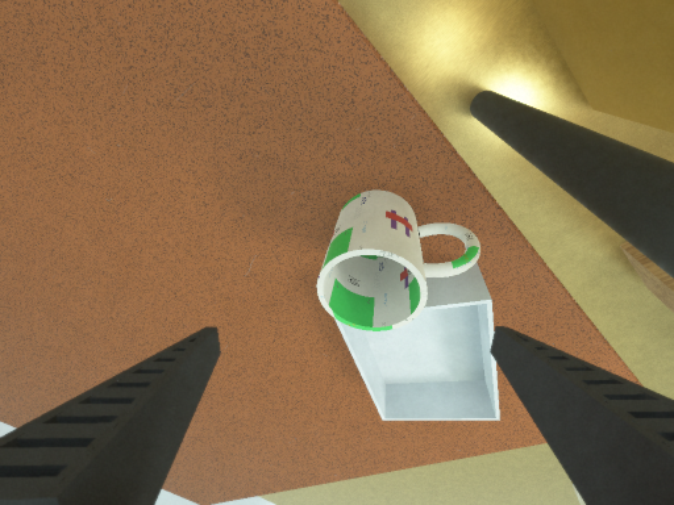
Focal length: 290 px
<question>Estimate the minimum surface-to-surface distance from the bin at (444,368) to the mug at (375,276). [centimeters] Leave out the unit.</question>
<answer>2.5</answer>
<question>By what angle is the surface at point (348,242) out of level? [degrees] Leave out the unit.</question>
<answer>90</answer>
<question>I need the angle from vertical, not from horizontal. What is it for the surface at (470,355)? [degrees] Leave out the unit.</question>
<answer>90</answer>
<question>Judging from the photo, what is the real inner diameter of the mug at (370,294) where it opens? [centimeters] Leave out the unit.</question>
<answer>6.9</answer>
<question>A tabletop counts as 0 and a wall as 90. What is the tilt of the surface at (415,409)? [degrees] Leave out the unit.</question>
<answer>90</answer>
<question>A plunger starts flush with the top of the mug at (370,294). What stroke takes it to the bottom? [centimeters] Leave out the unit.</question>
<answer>9.3</answer>
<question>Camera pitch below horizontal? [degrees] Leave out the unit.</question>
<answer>54</answer>
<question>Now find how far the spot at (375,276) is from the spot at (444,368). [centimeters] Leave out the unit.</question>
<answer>20.7</answer>
